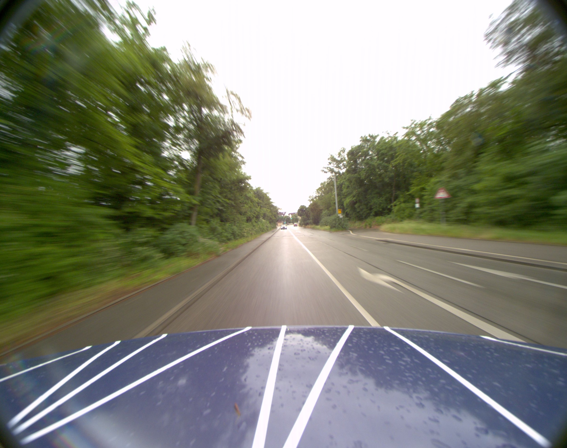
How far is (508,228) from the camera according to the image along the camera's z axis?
10.6 meters

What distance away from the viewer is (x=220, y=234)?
14.7 metres

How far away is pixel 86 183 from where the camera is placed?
22.5 ft

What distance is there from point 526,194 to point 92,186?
18280 mm

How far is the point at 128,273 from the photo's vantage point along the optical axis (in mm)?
6319

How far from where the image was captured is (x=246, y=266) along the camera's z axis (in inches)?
324

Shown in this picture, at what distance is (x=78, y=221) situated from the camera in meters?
5.10

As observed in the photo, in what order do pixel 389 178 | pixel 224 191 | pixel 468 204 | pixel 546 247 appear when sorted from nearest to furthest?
1. pixel 546 247
2. pixel 468 204
3. pixel 224 191
4. pixel 389 178

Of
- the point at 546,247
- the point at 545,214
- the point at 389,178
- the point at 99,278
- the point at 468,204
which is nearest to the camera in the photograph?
the point at 99,278

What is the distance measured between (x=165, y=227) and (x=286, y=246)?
26.4ft

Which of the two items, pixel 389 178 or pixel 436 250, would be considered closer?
pixel 436 250

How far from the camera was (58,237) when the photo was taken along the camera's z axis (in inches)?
206

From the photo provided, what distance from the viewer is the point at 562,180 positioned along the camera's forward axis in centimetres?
866

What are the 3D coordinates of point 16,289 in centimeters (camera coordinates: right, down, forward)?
(-537, 128, 399)

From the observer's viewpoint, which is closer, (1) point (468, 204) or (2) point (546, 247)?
(2) point (546, 247)

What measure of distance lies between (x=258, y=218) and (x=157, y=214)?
89.8 ft

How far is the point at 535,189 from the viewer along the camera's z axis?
8893 mm

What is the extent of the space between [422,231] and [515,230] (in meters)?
5.25

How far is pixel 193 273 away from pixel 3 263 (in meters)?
3.91

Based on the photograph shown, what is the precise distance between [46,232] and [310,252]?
976 centimetres

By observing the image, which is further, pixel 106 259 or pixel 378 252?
pixel 378 252

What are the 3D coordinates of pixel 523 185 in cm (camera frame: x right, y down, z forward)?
(1254, -214, 1046)

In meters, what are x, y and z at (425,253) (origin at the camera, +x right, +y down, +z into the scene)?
(6.52, 1.28, 9.21)
